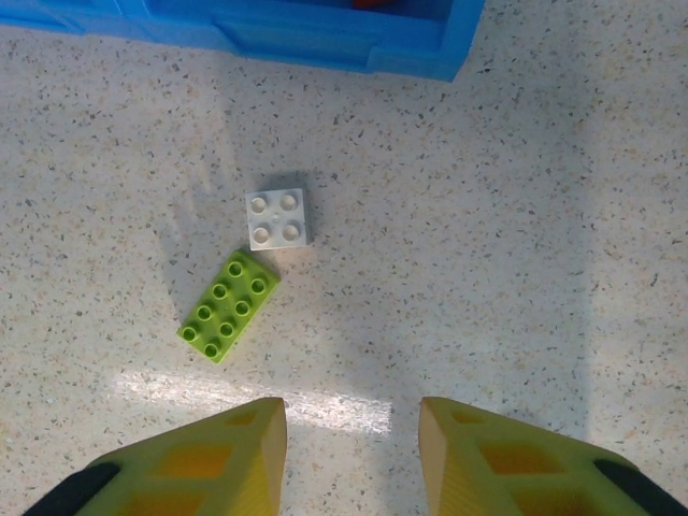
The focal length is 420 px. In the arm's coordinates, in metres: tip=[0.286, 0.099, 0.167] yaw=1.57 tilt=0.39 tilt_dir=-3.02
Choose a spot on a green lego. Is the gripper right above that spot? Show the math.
Green lego: pixel (228, 304)
Going straight down, the gripper lands at: (363, 301)
Error right in the image ≈ -0.078 m
Error up in the image ≈ 0.000 m
Image right, in the arm's axes = (cos(yaw), sin(yaw)) = (cos(1.57), sin(1.57)) = (0.001, 1.000)
Image up, in the arm's axes = (-sin(yaw), cos(yaw)) = (-1.000, 0.001)
Move = error right × image right + error up × image up = -0.078 × (0.001, 1.000) + 0.000 × (-1.000, 0.001) = (0.000, -0.078) m
New position = tip + move = (0.286, 0.099) + (0.000, -0.078) = (0.286, 0.021) m
Distance to move = √(0.000² + (-0.078)²) = 0.078 m
Lined up (within 0.02 m)? 0.078 ≥ 0.02, so no
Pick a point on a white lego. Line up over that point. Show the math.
White lego: pixel (280, 218)
Going straight down, the gripper lands at: (363, 301)
Error right in the image ≈ -0.044 m
Error up in the image ≈ 0.048 m
Image right, in the arm's axes = (cos(yaw), sin(yaw)) = (cos(1.57), sin(1.57)) = (0.001, 1.000)
Image up, in the arm's axes = (-sin(yaw), cos(yaw)) = (-1.000, 0.001)
Move = error right × image right + error up × image up = -0.044 × (0.001, 1.000) + 0.048 × (-1.000, 0.001) = (-0.048, -0.044) m
New position = tip + move = (0.286, 0.099) + (-0.048, -0.044) = (0.238, 0.055) m
Distance to move = √((-0.048)² + (-0.044)²) = 0.065 m
Lined up already (within 0.02 m)? 0.065 ≥ 0.02, so no
